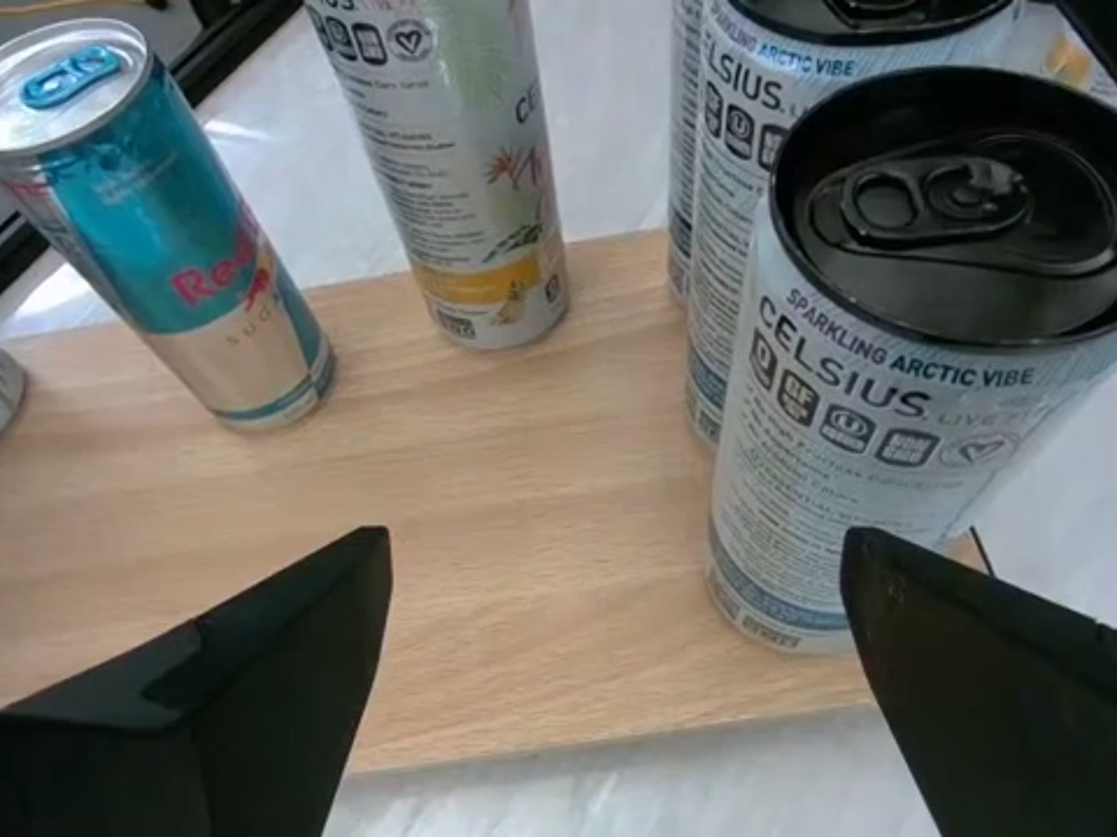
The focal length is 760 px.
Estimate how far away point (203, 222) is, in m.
0.212
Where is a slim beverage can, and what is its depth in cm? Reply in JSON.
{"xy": [971, 235], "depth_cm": 10.3}
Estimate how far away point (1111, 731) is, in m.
0.061
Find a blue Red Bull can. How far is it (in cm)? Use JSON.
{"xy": [73, 124], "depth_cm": 18.0}
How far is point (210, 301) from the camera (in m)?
0.227
